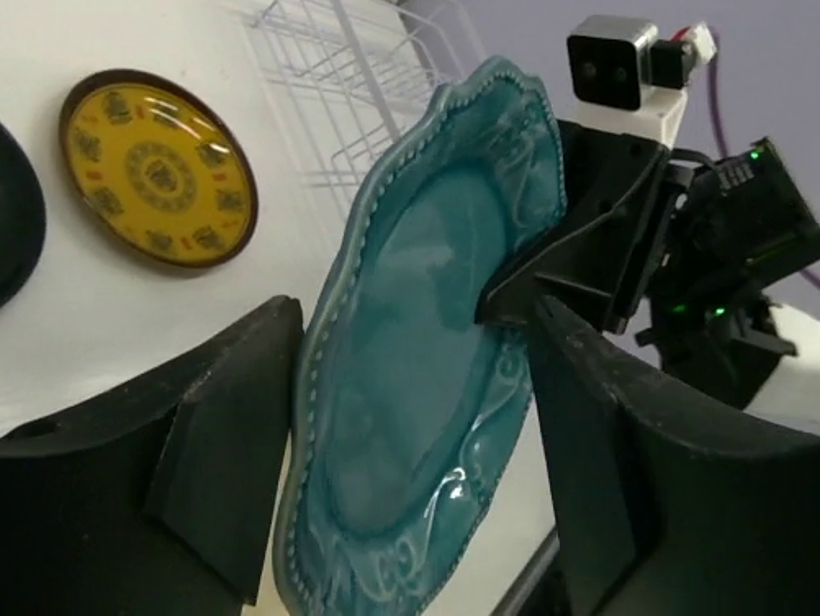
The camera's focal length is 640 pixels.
Imagine the robot picked up the teal plate at pixel <411, 398> and placed it at the yellow plate at pixel <153, 161>. Would it have moved the object closer to the camera or farther from the camera? -> farther
Does the yellow plate at pixel <153, 161> measure narrower than 25 centimetres? Return a boolean. -> true
To put the teal plate at pixel <411, 398> where the yellow plate at pixel <153, 161> is, should it go right or left in the photo? -> left
Which way, up or down in the image, would the teal plate at pixel <411, 398> have to slide to end up at the yellow plate at pixel <153, 161>? -> up
